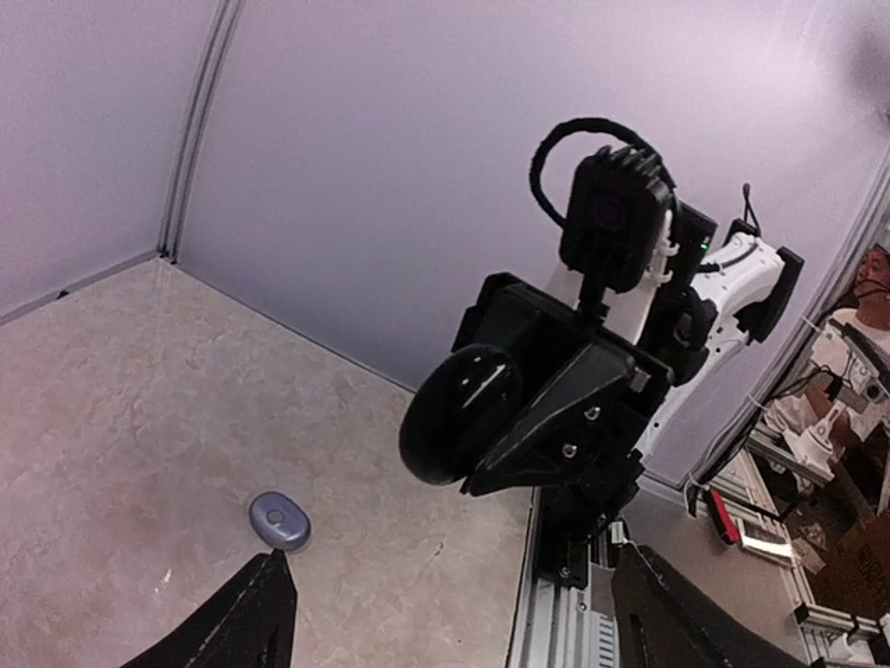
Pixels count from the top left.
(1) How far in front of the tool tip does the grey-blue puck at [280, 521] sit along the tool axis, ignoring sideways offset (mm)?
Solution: 232
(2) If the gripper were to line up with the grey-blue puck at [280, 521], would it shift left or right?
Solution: left
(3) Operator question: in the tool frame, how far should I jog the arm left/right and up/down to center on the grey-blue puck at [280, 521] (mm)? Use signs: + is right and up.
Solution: (-152, -246)
